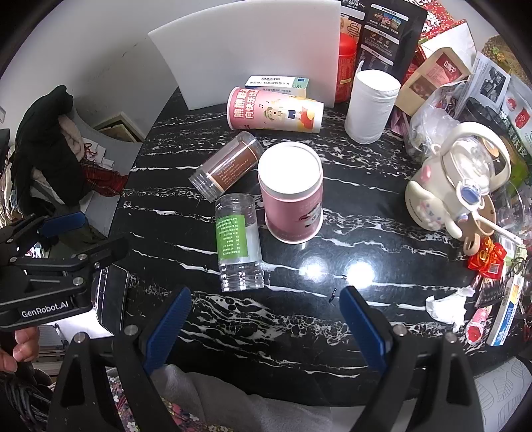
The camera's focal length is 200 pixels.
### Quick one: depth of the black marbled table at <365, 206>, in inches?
I'd say 11.7 in.

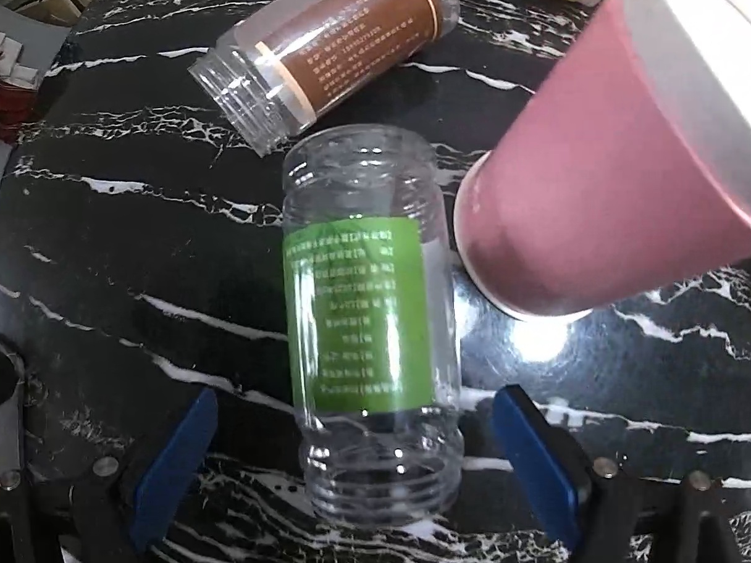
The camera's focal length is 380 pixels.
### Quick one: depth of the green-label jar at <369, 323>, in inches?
I'd say 4.2 in.

